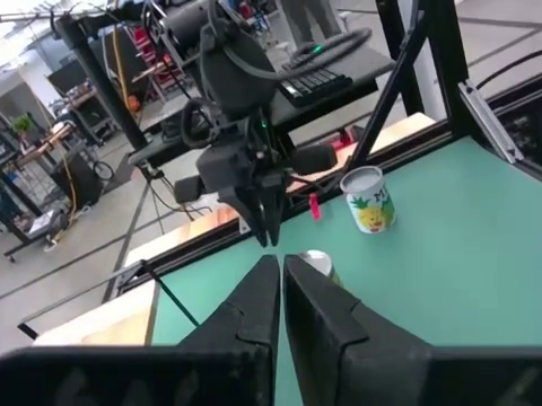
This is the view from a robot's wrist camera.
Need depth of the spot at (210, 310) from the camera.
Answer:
The scene depth at the spot at (210, 310) is 0.59 metres.
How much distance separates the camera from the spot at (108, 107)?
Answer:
In camera coordinates, the spot at (108, 107) has a depth of 1.01 metres.
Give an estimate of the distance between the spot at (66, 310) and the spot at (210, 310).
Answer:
The spot at (66, 310) and the spot at (210, 310) are 2.51 metres apart.
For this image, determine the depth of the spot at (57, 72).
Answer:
The range from the camera to the spot at (57, 72) is 4.69 metres.
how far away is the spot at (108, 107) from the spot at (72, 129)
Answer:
The vector from the spot at (72, 129) to the spot at (108, 107) has a length of 4.42 metres.
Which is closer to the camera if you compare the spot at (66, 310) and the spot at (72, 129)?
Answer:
Of the two, the spot at (66, 310) and the spot at (72, 129), the one nearest the camera is the spot at (66, 310).
